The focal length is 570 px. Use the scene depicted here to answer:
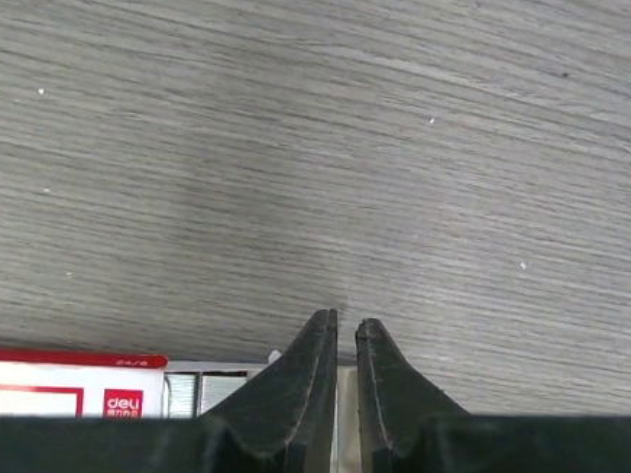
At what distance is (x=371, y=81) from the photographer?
6.43 inches

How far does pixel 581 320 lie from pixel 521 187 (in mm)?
49

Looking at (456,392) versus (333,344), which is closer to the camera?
(333,344)

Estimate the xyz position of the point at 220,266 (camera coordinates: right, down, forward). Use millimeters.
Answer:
(-27, 9, 164)

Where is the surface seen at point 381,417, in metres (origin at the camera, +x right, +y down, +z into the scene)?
(0.010, 0.026, 0.080)

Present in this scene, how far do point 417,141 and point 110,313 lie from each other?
3.96 inches

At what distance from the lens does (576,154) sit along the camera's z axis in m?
0.172

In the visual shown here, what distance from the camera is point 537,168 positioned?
17.1 cm

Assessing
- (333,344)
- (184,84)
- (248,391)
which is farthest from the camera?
(184,84)

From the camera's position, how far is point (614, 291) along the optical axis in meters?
0.178

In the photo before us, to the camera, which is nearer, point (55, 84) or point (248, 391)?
point (248, 391)

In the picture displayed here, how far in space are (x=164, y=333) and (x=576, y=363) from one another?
130 mm

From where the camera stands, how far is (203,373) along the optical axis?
158mm

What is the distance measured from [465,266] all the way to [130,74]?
110 mm

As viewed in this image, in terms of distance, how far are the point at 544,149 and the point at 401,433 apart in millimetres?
125

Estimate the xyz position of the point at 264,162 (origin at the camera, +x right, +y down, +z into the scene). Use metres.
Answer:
(-0.014, -0.021, 0.163)

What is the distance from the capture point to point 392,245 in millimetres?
169

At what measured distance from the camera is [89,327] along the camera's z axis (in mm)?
162

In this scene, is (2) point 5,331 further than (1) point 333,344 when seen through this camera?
Yes

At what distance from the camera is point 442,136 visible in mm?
167

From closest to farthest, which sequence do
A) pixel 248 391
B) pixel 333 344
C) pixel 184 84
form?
1. pixel 248 391
2. pixel 333 344
3. pixel 184 84

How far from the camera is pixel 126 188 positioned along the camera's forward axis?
16.0 cm

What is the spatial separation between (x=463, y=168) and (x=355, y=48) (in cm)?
4.7
